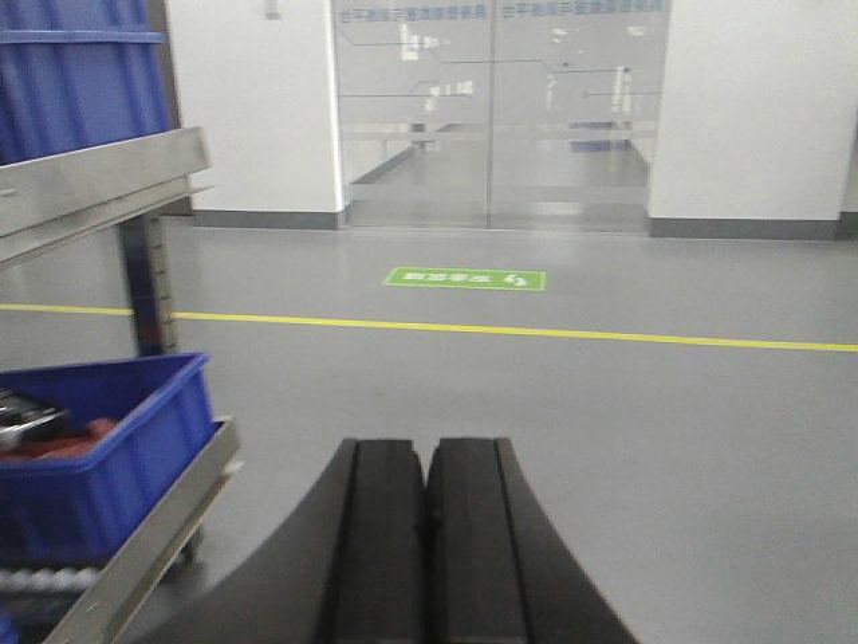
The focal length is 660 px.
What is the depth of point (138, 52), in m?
1.04
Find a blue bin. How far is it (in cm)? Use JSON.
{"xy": [70, 510], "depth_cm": 94.2}
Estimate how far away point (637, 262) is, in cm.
324.6
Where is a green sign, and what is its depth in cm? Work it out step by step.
Location: (404, 275)
Edge pixels: (389, 275), (545, 282)
Apparent size = sqrt((545 - 389)^2 + (282 - 275)^2) = 156 px
Actual size: about 74.0 cm
Distance = focal length * actual size / apparent size = 660 * 74.0 / 156 = 313.1 cm
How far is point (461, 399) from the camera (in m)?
2.04
